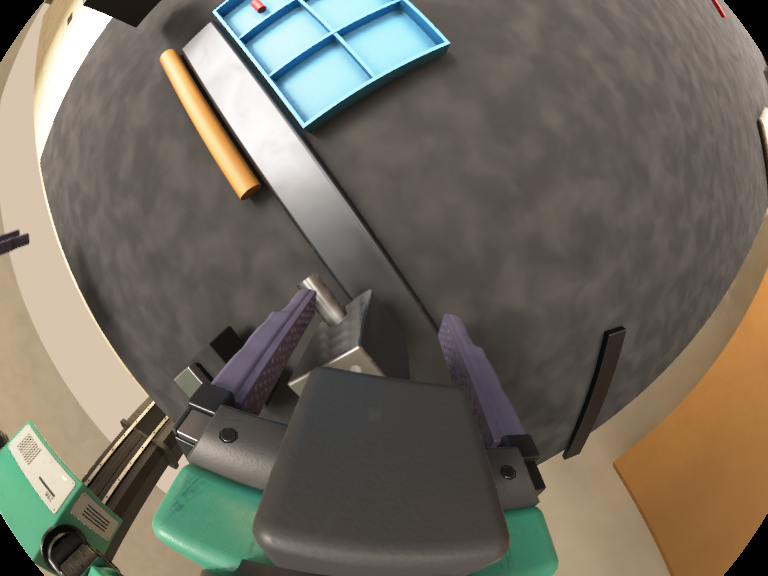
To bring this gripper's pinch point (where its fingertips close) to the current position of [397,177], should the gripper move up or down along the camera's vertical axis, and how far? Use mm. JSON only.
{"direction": "up", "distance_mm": 107}

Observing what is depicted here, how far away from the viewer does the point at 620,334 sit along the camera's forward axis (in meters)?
0.24

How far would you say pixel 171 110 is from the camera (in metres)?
0.18

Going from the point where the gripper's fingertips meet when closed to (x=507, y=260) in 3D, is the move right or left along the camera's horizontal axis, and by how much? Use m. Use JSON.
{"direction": "right", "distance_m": 0.116}

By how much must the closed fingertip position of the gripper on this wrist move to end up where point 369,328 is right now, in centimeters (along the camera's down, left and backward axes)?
(0.6, 0.5, 2.2)

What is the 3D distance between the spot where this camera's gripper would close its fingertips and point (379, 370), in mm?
47

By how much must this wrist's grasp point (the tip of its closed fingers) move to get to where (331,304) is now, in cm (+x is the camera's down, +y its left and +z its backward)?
(-0.6, 3.0, -0.1)

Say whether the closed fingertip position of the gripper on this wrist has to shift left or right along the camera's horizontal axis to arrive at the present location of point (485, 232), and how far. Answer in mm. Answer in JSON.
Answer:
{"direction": "right", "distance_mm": 92}

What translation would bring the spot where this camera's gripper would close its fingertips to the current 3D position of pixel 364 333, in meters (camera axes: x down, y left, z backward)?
(0.007, 0.007, 0.032)

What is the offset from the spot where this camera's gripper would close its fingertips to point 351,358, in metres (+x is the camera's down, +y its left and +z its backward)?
(0.017, 0.012, 0.044)

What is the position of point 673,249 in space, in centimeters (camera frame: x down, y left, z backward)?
(-5.3, -39.7, -21.0)

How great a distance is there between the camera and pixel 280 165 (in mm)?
193

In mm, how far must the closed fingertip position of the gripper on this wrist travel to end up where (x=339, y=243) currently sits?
77

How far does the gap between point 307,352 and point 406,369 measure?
6.2 cm

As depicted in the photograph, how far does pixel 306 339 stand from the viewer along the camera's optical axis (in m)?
0.26

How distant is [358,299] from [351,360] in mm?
71

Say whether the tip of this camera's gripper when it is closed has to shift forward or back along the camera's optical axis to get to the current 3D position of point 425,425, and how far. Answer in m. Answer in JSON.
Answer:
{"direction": "back", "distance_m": 0.130}

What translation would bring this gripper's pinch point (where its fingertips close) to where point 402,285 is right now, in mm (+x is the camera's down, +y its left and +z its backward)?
(-19, -19, -57)

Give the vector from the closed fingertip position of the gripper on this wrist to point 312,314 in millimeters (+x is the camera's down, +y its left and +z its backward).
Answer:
(0, 40, 9)

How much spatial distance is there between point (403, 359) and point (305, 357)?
62mm
